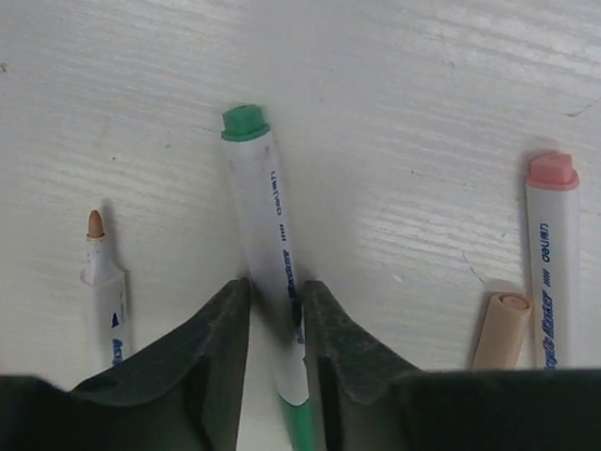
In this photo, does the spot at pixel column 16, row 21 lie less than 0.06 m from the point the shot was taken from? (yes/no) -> No
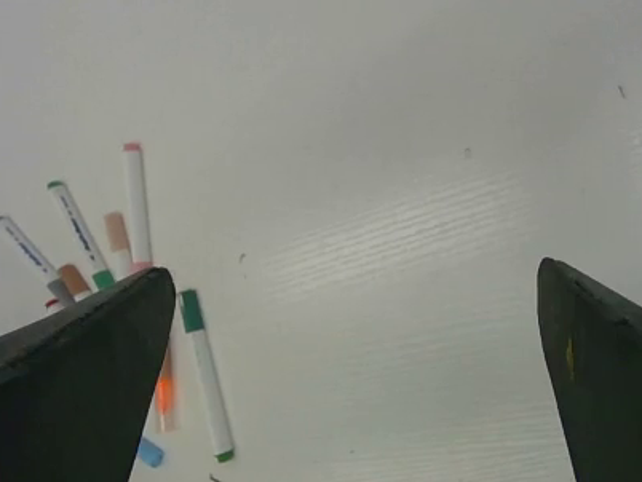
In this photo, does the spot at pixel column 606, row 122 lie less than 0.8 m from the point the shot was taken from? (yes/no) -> Yes
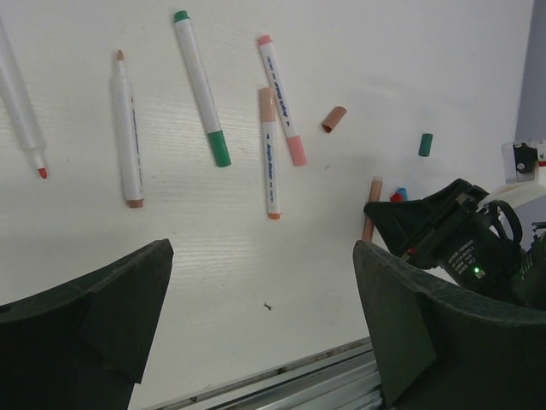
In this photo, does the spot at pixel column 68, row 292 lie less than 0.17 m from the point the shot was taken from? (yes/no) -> Yes
